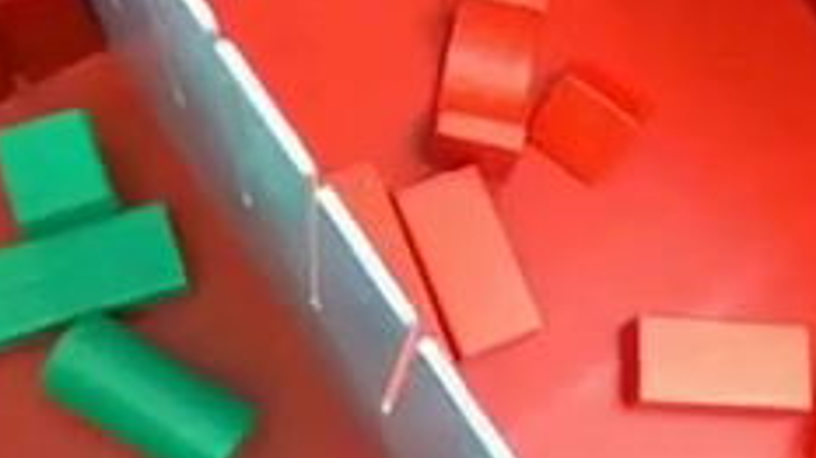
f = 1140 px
Would nudging the camera rightward bring the green blocks located at [29, 291] closer to the middle of the view? No
A point one quarter of the way from the green blocks located at [29, 291] toward the red blocks located at [467, 260] lies on which side of the green blocks located at [29, 291], left or right? Right
